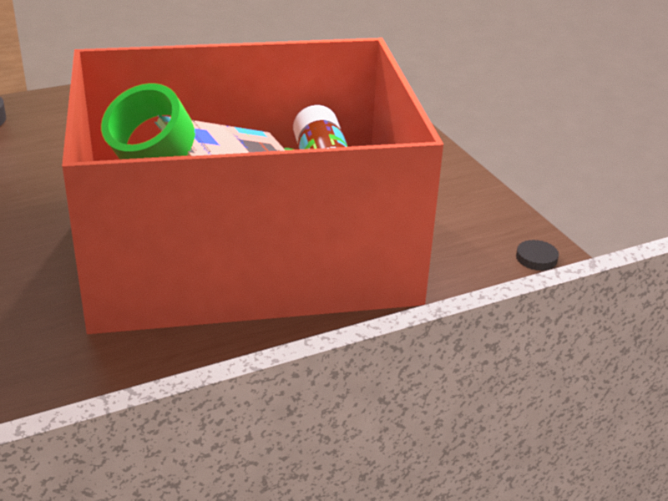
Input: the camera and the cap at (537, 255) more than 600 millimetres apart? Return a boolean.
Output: true
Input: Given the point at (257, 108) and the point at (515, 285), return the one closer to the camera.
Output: the point at (515, 285)
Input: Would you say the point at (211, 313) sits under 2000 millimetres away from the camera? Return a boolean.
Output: true
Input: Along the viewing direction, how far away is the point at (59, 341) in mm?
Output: roughly 1067 millimetres
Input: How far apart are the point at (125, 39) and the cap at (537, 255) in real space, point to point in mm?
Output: roughly 3285 millimetres
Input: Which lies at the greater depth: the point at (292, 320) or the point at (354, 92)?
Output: the point at (354, 92)
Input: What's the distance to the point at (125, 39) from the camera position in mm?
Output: roughly 4145 millimetres
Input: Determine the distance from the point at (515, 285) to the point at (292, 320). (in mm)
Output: roughly 350 millimetres
